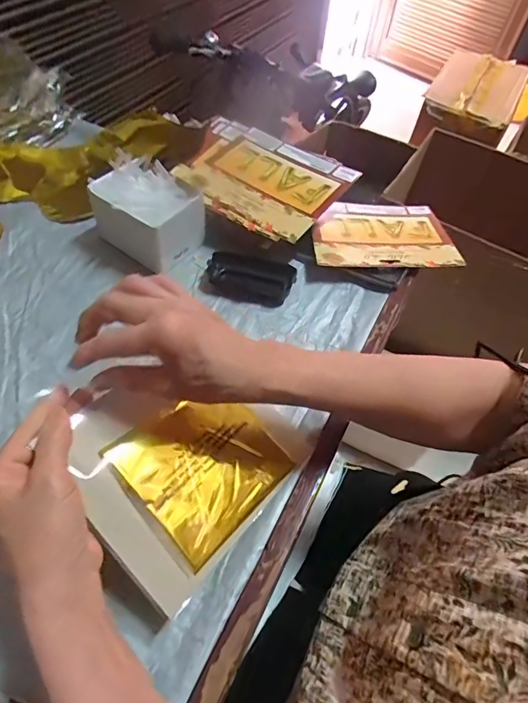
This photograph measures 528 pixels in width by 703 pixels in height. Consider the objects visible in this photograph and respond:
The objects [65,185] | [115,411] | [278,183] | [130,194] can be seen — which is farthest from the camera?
[65,185]

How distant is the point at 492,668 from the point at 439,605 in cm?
5.0

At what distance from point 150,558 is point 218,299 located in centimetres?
31.1

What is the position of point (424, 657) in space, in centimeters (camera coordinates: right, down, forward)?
(8.9, 17.1, 24.0)

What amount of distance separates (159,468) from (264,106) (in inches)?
52.25

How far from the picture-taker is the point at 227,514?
0.362 metres

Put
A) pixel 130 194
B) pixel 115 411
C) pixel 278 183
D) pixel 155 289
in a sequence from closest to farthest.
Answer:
pixel 155 289, pixel 115 411, pixel 130 194, pixel 278 183

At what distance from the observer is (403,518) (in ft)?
1.159

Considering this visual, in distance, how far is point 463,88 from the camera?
1591 millimetres

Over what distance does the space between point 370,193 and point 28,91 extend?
3.224ft

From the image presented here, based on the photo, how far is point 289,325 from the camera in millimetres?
524

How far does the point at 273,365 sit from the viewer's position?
1.066 feet

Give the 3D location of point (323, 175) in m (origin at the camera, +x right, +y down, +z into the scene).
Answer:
(0.082, -0.243, 0.593)

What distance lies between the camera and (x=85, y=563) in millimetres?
287

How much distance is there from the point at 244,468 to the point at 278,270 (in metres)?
0.272

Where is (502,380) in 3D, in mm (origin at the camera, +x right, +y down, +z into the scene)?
(188, 23, 338)

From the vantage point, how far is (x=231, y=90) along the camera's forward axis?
1.236 meters

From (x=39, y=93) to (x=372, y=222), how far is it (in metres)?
0.591

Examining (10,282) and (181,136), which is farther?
(181,136)

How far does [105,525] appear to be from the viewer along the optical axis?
1.056 feet

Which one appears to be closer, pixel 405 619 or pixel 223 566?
pixel 405 619

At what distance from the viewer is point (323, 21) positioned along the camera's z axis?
6.753 ft

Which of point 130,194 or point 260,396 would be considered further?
point 130,194
